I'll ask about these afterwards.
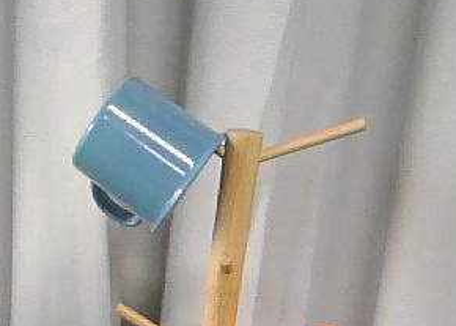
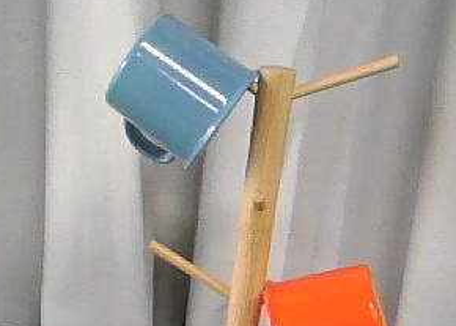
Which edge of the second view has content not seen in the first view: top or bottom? Bottom.
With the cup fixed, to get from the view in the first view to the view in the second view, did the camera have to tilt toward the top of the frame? No.
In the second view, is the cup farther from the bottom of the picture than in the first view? Yes.
